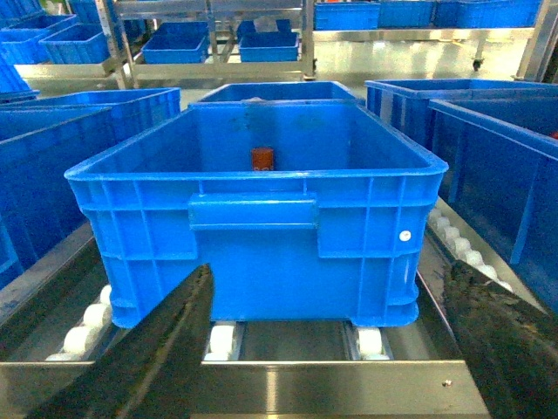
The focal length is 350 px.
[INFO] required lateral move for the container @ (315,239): right
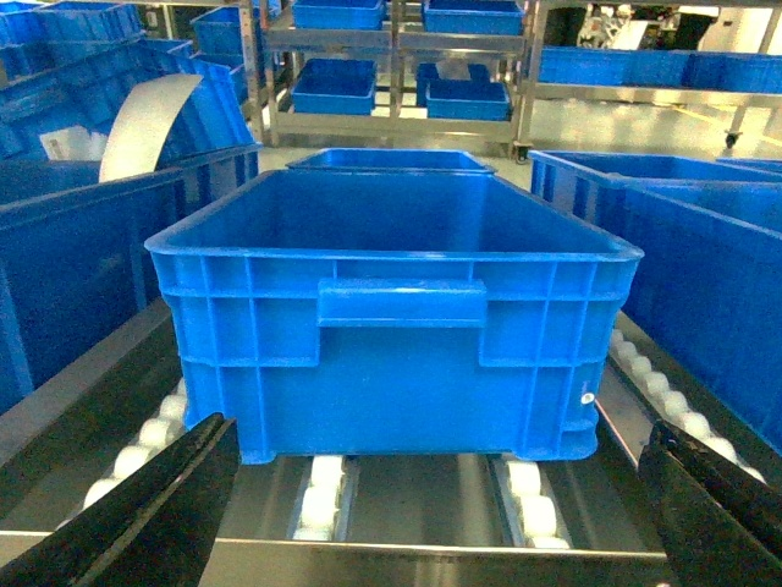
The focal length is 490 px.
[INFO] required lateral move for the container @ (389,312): left
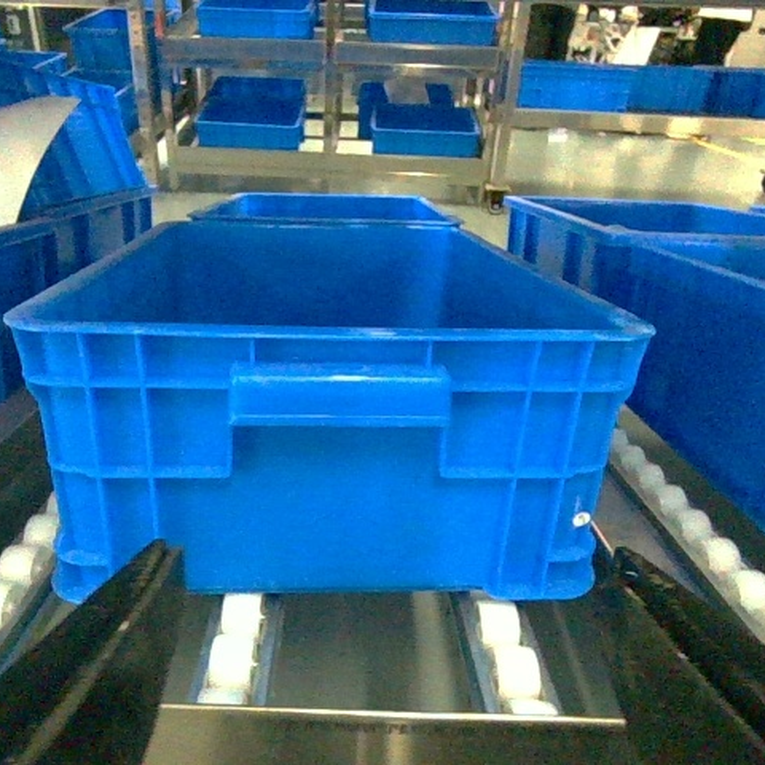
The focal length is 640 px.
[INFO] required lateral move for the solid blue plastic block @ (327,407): left
